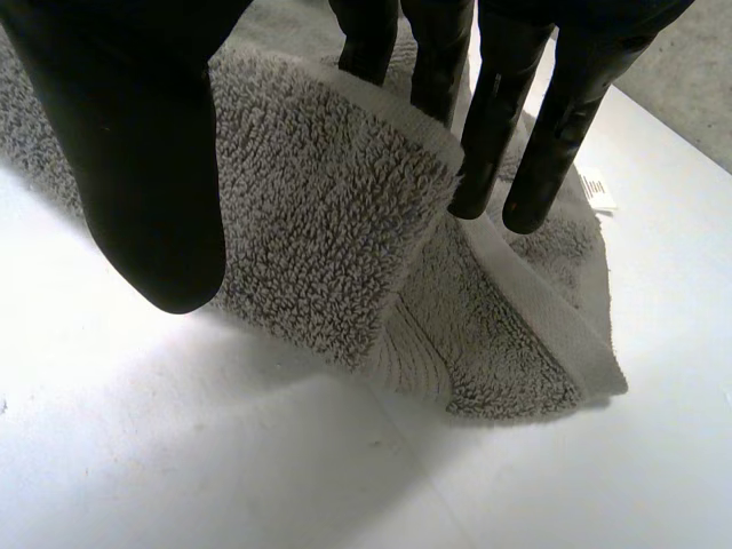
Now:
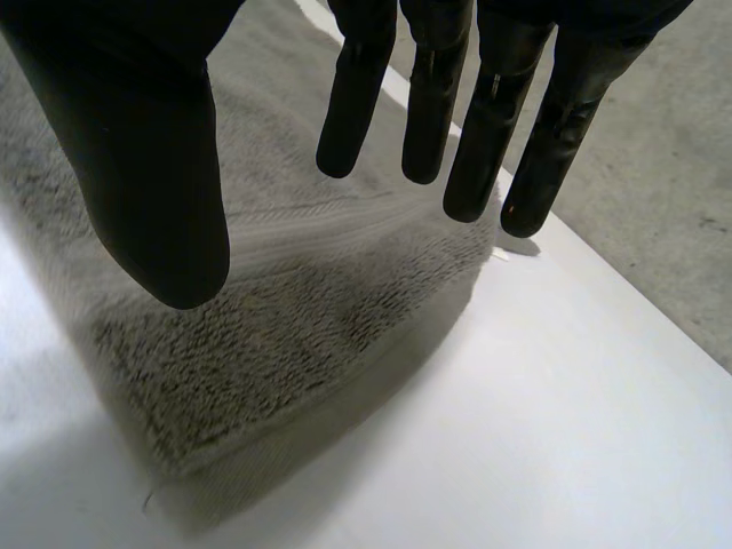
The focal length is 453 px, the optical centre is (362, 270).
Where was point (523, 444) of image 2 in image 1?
[691, 485]
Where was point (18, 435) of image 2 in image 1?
[207, 442]
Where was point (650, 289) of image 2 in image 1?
out of view
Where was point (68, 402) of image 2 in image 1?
[241, 415]
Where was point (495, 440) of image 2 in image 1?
[654, 478]
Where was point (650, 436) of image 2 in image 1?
out of view
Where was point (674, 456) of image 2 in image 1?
out of view
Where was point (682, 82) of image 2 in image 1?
out of view
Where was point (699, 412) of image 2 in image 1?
out of view
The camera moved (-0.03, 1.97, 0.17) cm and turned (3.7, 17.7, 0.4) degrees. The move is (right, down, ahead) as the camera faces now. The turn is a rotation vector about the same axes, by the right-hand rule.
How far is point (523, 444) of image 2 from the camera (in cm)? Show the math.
Match in image 1: (691, 485)
Lens distortion: small
With the camera's turn undone = (691, 485) rotated by (-3.7, -17.7, -0.4) degrees = (519, 484)
Shift in y = 484 − 444 = 40 px
Pixels from centre = 484 − 270 = 214 px
Depth = (focal length × move down − pixels from centre × move ahead) / shift = (453 × 1.97 − 214 × 0.17) / 40 = (892.41 − 36.38) / 40 = 856.03 / 40 = 21.4 cm
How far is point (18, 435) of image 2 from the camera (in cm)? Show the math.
Match in image 1: (207, 442)
Lens distortion: small
With the camera's turn undone = (207, 442) rotated by (-3.7, -17.7, -0.4) degrees = (19, 514)
Shift in y = 514 − 435 = 79 px
Pixels from centre = 514 − 270 = 244 px
Depth = (focal length × move down − pixels from centre × move ahead) / shift = (453 × 1.97 − 244 × 0.17) / 79 = (892.41 − 41.48) / 79 = 850.93 / 79 = 10.8 cm
